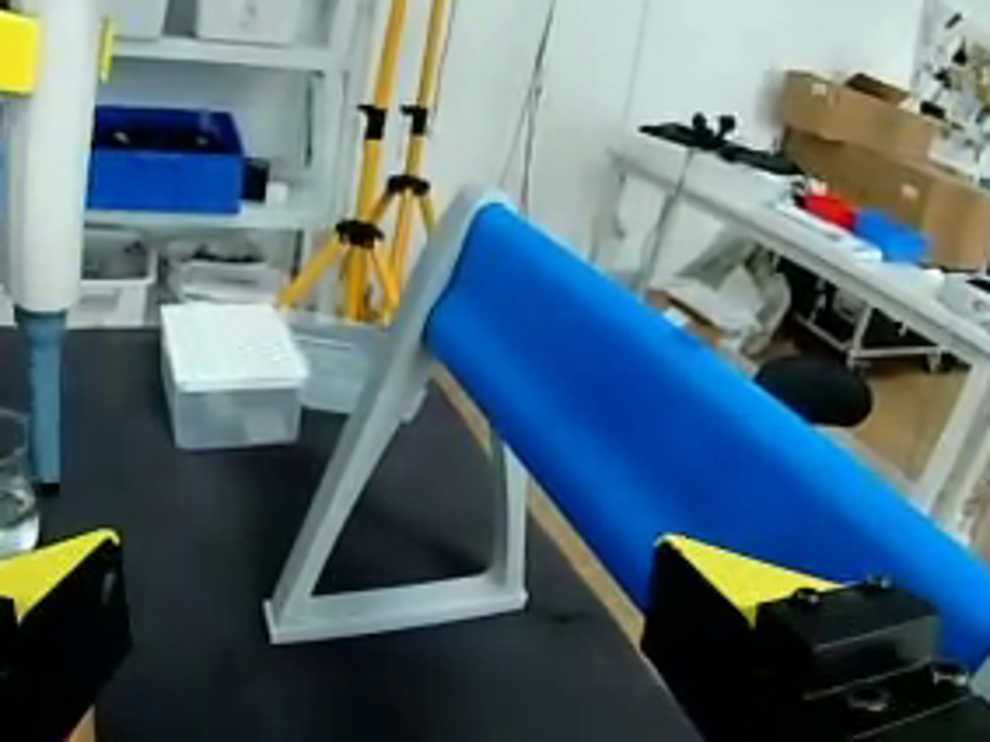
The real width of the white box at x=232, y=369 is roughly 108 mm.
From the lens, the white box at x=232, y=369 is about 561 mm away.
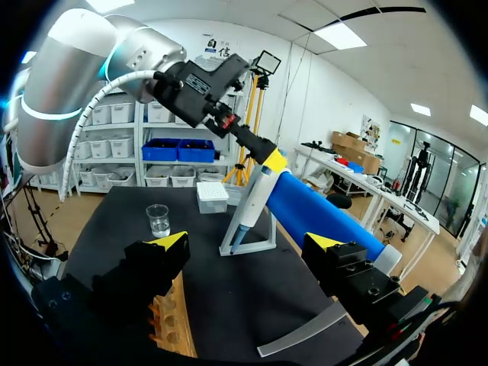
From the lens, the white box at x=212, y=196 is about 559 mm away.
